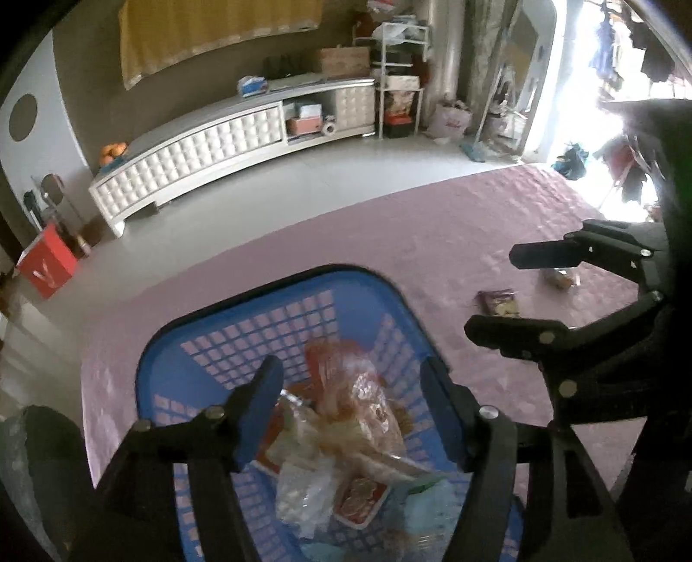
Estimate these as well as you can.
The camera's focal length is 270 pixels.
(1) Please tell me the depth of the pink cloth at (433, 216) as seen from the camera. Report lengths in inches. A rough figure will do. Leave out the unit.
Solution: 15
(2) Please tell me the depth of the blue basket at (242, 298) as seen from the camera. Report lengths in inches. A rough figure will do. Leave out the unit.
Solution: 6
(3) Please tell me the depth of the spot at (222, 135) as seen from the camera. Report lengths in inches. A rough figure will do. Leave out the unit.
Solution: 42
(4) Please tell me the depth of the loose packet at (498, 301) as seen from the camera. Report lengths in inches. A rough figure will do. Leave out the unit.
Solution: 12
